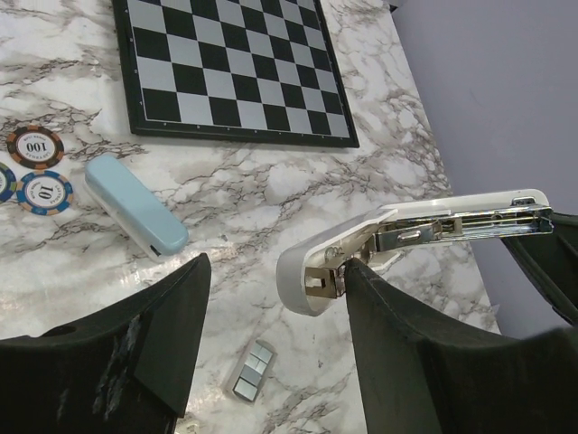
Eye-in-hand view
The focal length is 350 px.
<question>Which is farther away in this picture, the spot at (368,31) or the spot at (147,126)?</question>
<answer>spot at (368,31)</answer>
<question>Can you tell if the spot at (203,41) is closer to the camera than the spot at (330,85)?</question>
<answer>yes</answer>
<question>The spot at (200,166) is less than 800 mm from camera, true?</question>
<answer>yes</answer>
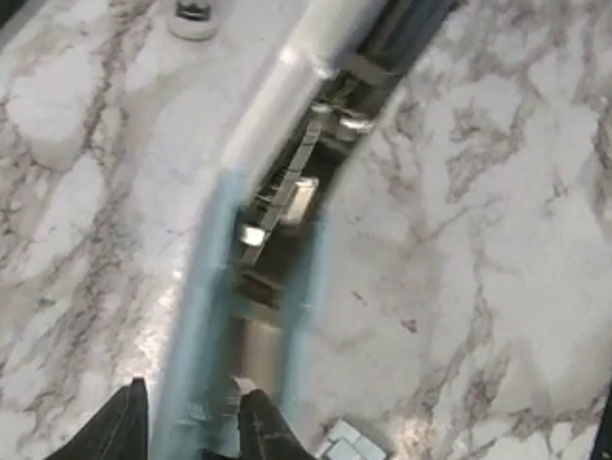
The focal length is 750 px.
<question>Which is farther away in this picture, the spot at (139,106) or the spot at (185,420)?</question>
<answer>spot at (139,106)</answer>
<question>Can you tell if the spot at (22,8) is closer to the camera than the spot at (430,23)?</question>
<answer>no</answer>
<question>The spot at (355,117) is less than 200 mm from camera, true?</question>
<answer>yes</answer>
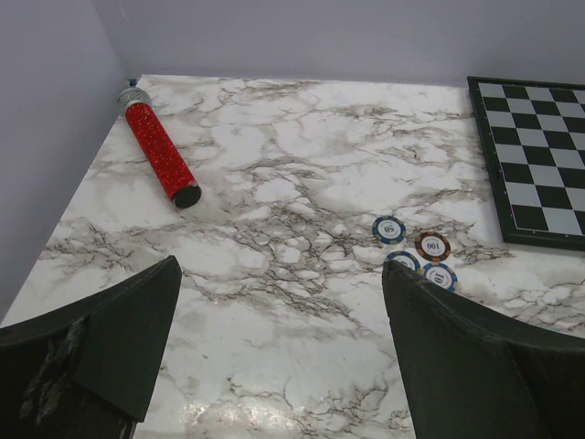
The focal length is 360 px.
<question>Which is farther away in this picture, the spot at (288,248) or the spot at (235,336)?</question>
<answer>spot at (288,248)</answer>
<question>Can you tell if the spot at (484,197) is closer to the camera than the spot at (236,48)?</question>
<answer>yes</answer>
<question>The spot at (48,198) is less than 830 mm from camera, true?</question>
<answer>yes</answer>
